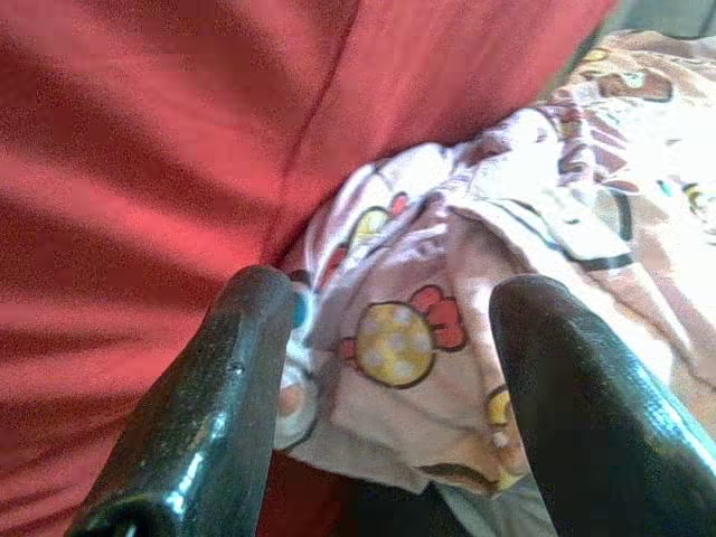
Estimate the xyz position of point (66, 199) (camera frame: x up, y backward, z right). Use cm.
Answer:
(2.3, -15.3, -9.8)

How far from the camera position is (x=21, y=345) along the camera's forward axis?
0.184 meters

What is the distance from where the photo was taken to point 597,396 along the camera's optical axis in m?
0.063

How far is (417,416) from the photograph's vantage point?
342 mm

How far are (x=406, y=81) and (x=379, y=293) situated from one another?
16.8 cm

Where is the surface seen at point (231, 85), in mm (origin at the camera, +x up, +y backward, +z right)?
(74, -182, -50)

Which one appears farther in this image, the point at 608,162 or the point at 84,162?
the point at 608,162

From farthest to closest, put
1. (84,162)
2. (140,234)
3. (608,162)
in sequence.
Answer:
(608,162) → (140,234) → (84,162)

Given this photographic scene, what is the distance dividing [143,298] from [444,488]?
361 millimetres

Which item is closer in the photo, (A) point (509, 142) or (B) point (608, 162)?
(A) point (509, 142)

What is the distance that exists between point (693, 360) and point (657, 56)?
1.025m

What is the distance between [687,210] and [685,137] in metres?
0.406

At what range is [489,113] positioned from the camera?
0.589 metres

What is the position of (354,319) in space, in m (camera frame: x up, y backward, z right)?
(-0.042, -0.371, -0.002)

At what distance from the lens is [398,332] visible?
0.355m

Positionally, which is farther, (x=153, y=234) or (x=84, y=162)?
(x=153, y=234)

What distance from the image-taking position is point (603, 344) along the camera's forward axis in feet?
0.223

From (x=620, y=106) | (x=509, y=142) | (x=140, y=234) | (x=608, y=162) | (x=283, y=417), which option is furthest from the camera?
(x=620, y=106)

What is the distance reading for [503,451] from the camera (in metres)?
0.302

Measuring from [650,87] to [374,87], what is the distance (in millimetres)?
856

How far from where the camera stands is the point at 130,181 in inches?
6.76

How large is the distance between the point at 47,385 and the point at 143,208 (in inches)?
3.86

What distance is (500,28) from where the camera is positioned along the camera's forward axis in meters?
0.402
